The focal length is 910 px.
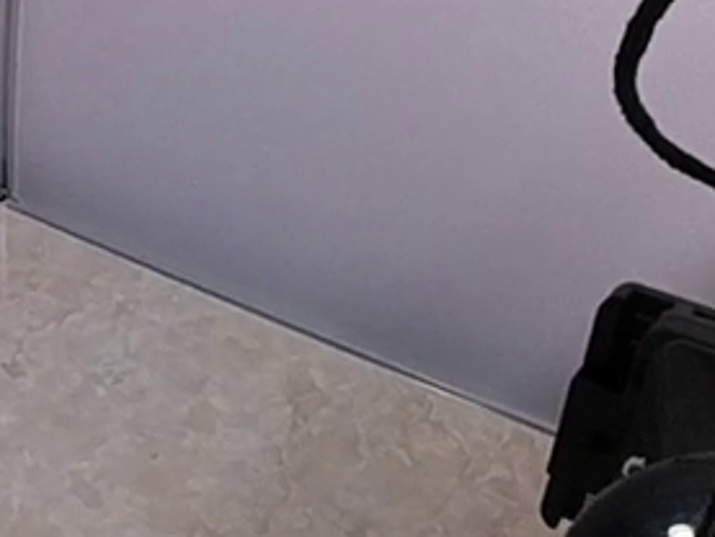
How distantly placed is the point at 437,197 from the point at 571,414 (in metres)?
0.513

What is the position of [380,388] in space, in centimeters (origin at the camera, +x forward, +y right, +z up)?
(66.4, 1.7, -8.8)

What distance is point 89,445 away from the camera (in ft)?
1.820

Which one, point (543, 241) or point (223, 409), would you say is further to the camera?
point (543, 241)

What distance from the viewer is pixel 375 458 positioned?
1.951ft

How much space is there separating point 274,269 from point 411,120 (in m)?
0.191

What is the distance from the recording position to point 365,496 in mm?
560

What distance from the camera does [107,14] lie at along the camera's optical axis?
775 millimetres

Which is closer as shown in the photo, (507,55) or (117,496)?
(117,496)

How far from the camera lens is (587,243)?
2.178 feet

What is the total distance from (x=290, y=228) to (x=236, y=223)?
5.4 cm

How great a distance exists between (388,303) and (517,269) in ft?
0.390

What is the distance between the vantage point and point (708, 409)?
0.157 meters

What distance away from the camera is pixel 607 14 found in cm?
59.5

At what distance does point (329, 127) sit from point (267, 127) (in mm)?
58

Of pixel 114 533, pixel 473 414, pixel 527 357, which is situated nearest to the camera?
pixel 114 533

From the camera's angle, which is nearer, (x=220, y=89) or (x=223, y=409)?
(x=223, y=409)

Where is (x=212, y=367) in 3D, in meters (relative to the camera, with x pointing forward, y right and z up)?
(0.650, -0.104, -0.071)

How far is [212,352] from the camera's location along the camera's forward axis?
0.668m

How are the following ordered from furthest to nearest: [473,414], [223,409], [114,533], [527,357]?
[527,357] > [473,414] > [223,409] > [114,533]

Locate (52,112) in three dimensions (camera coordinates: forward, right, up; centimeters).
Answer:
(84.2, -29.4, 15.2)

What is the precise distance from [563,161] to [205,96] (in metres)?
0.308

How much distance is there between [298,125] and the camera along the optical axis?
73.2cm
